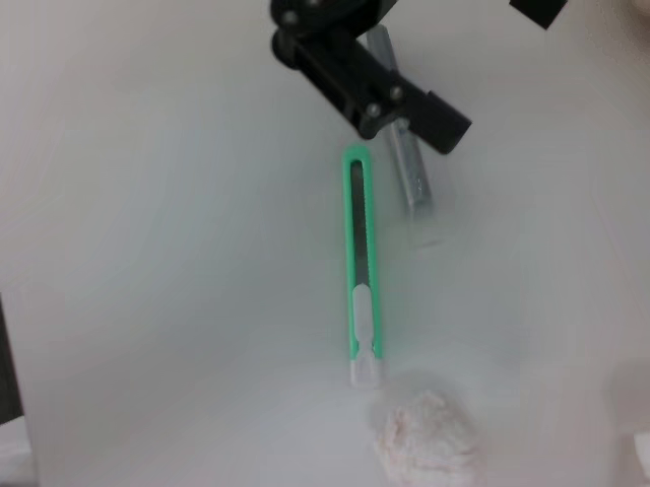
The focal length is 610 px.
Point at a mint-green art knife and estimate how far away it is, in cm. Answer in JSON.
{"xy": [367, 352], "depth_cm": 28.9}
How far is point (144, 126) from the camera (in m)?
0.361
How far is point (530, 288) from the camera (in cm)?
30.0
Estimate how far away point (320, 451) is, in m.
0.287
